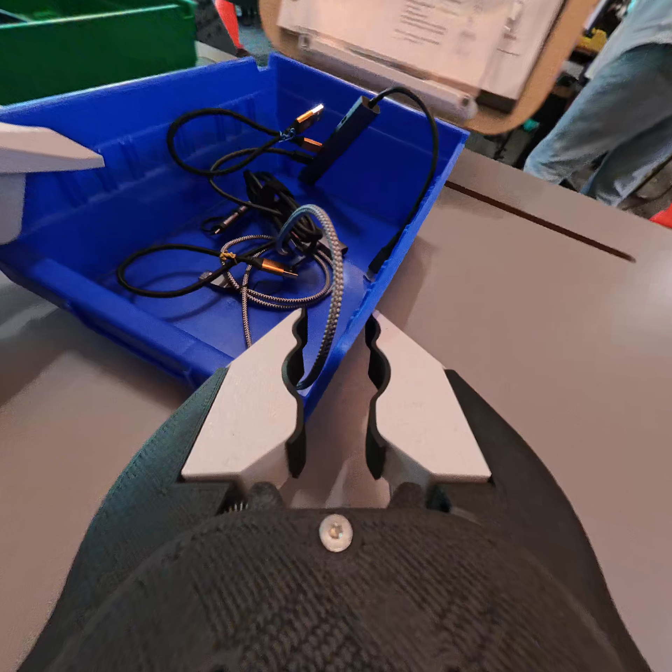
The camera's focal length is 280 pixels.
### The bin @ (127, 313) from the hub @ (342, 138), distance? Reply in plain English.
Looks like 8.7 inches.

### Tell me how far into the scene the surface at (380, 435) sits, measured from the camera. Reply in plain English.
Somewhere near 2.8 inches.

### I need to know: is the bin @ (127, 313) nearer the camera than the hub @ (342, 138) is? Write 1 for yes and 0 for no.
1

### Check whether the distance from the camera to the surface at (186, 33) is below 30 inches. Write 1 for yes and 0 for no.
1

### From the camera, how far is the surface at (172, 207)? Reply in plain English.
Around 9.4 inches.

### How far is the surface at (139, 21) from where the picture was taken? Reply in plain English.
10.9 inches from the camera.

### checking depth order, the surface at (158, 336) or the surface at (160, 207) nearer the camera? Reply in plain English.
The surface at (158, 336), it seems.

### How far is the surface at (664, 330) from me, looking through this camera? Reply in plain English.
Maybe 12.5 inches.

